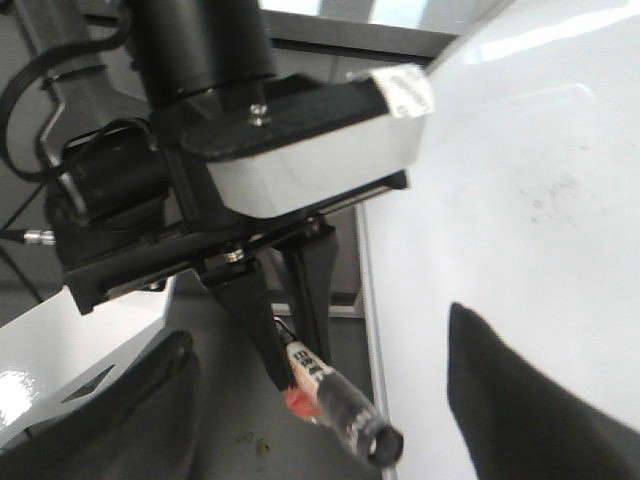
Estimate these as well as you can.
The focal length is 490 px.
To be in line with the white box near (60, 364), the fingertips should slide 0.238m left.
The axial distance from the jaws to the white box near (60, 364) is 0.280m.
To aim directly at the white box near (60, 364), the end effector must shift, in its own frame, down.
